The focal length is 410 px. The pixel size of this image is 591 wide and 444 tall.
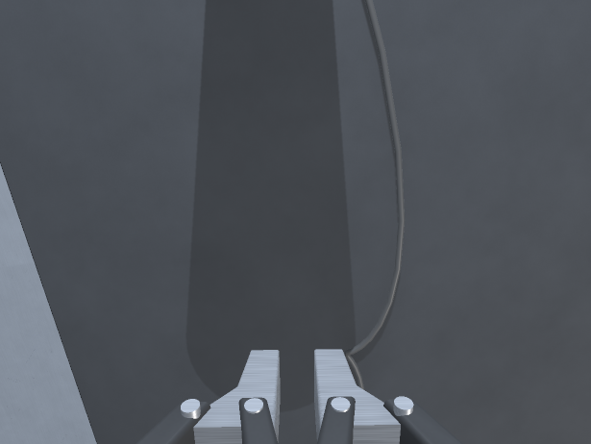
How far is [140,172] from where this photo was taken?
11.85 inches

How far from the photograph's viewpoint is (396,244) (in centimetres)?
31.6

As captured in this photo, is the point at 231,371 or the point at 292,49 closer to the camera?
the point at 292,49

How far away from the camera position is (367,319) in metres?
0.335

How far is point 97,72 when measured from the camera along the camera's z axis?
0.283 m

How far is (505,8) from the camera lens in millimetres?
275

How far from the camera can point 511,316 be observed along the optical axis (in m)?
0.337

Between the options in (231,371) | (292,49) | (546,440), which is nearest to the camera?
(292,49)

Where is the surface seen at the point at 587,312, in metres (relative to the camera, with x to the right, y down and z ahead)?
(0.241, 0.075, 0.337)

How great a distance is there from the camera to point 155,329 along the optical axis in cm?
33.5

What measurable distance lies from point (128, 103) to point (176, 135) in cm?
3.8

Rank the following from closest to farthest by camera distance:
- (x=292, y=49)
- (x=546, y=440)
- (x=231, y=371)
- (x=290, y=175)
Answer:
(x=292, y=49)
(x=290, y=175)
(x=231, y=371)
(x=546, y=440)

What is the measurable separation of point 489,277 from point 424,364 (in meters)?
0.092

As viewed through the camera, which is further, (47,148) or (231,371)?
(231,371)

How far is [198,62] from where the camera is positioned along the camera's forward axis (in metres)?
0.282

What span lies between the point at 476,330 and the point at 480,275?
0.160 ft

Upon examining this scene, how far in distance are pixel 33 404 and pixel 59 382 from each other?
0.115m

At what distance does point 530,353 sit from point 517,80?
22.3 centimetres

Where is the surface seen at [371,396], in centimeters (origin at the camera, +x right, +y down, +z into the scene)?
(1.9, 4.4, 10.5)

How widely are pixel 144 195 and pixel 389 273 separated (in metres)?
0.197

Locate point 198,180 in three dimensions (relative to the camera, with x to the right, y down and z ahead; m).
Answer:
(-0.071, -0.031, 0.303)

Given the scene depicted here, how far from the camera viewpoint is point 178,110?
290 millimetres
